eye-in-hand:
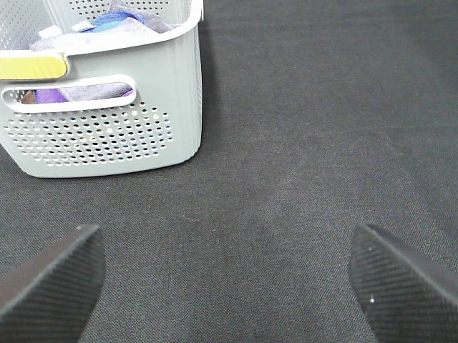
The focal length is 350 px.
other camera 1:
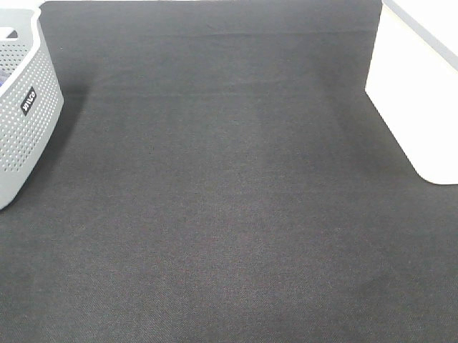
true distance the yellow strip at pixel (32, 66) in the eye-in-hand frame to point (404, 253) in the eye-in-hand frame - 29.5 cm
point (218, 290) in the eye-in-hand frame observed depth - 34.2 cm
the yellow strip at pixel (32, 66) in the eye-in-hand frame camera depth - 28.5 cm
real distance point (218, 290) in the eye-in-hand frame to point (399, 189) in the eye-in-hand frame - 23.6 cm
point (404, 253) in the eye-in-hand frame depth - 9.4 cm
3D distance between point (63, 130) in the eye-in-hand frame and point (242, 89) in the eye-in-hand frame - 26.5 cm
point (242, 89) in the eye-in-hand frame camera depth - 52.8 cm
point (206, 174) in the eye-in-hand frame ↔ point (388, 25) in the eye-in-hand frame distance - 45.5 cm
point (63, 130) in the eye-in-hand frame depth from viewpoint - 35.5 cm
